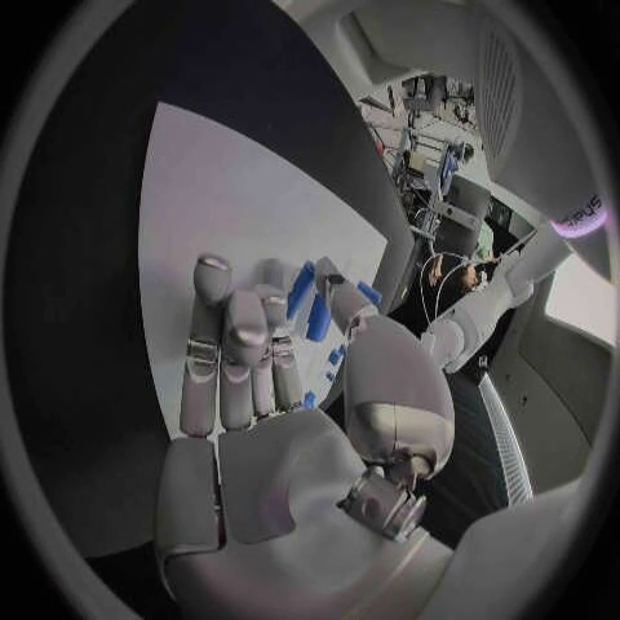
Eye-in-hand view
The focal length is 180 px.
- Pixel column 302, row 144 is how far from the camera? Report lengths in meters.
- about 0.116 meters
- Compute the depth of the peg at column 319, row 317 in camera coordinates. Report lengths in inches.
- about 7.3 inches
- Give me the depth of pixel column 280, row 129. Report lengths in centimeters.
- about 9.8 centimeters
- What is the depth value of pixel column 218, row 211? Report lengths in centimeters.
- about 9.4 centimeters
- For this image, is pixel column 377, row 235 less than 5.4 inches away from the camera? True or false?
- false
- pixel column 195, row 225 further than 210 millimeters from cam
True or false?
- false
